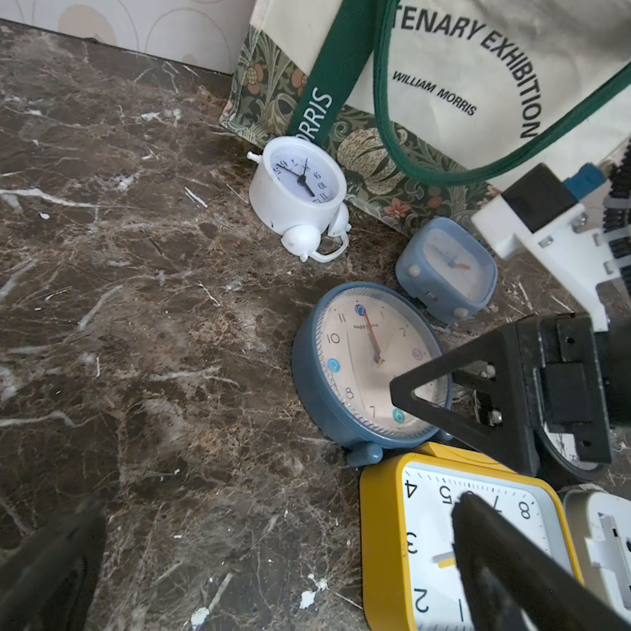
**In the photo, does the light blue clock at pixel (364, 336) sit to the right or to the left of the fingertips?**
right

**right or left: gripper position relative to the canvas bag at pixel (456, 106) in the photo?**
left

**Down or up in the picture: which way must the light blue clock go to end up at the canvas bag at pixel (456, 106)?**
up

